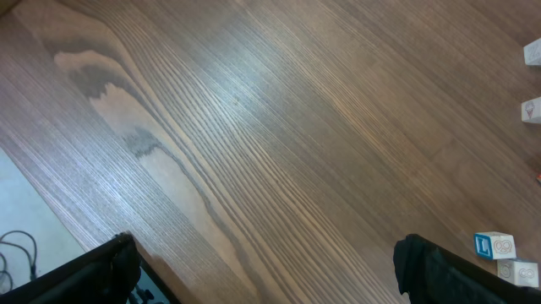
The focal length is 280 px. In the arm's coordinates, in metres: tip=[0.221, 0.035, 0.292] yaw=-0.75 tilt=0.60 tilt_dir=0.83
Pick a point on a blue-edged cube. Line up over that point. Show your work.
Blue-edged cube: at (494, 243)
Spot straight below the gripper: (271, 205)
Offset right in the picture ≈ 0.296 m
Offset up in the picture ≈ -0.046 m
Picture right, in the arm's axes = (cos(yaw), sin(yaw)) = (cos(-0.75), sin(-0.75)) = (0.732, -0.682)
Picture up, in the arm's axes = (-sin(yaw), cos(yaw)) = (0.682, 0.732)
Move = offset right · picture right + offset up · picture up = 0.296 · (0.732, -0.682) + (-0.046) · (0.682, 0.732) = (0.185, -0.236) m
New position = tip + move = (0.221, 0.035) + (0.185, -0.236) = (0.406, -0.201) m
Length of the move = √(0.185² + (-0.236)²) = 0.300 m
Lined up to begin with (within 0.02 m)? 0.300 ≥ 0.02, so no
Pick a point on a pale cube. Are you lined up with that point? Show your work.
Pale cube: at (517, 270)
Spot straight below the gripper: (271, 205)
Offset right in the picture ≈ 0.322 m
Offset up in the picture ≈ -0.080 m
Picture right, in the arm's axes = (cos(yaw), sin(yaw)) = (cos(-0.75), sin(-0.75)) = (0.732, -0.682)
Picture up, in the arm's axes = (-sin(yaw), cos(yaw)) = (0.682, 0.732)
Move = offset right · picture right + offset up · picture up = 0.322 · (0.732, -0.682) + (-0.080) · (0.682, 0.732) = (0.181, -0.278) m
New position = tip + move = (0.221, 0.035) + (0.181, -0.278) = (0.402, -0.243) m
Length of the move = √(0.181² + (-0.278)²) = 0.332 m
Lined up (within 0.02 m)? 0.332 ≥ 0.02, so no
